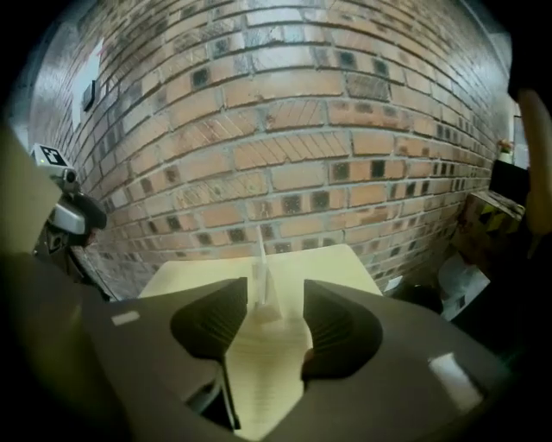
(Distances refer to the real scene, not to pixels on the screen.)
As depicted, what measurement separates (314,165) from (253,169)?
12.6 cm

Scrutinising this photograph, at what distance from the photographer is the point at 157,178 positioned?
253 mm

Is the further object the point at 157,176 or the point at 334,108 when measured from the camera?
the point at 157,176

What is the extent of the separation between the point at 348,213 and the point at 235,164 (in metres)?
0.287

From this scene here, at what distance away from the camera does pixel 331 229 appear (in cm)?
32.5

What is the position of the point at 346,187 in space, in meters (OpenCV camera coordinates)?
(0.160, -0.066, 0.274)

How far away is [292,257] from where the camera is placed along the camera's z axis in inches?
13.31

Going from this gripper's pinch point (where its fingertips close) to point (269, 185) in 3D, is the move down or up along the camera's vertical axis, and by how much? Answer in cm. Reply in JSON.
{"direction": "up", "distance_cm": 12.0}

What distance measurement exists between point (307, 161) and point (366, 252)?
351mm

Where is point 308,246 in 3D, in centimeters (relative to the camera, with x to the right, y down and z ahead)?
(8.8, 8.2, 34.9)

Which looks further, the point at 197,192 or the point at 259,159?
the point at 197,192

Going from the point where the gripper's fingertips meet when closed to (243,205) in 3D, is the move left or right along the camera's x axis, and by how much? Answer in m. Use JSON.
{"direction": "left", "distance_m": 0.068}

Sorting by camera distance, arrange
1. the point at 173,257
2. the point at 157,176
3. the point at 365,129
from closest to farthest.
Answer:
the point at 365,129
the point at 157,176
the point at 173,257

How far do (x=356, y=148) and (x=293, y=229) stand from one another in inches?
9.22

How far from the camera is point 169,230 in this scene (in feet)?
1.055

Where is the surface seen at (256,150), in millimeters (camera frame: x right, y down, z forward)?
(-39, -130, 238)

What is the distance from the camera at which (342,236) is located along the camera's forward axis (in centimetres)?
33.8

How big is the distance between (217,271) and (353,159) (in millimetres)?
435

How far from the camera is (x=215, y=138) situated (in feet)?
0.734

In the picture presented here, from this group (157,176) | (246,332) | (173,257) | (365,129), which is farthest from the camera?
(173,257)

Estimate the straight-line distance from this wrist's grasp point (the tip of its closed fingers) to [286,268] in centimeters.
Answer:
22.1

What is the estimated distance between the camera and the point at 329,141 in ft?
0.752

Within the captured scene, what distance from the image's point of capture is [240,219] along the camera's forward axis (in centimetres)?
30.8

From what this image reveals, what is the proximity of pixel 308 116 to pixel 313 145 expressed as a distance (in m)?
0.058

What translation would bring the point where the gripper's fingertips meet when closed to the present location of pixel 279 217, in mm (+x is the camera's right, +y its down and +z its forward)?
(13, -50, 201)

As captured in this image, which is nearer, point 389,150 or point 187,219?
point 389,150

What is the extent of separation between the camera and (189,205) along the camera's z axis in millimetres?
290
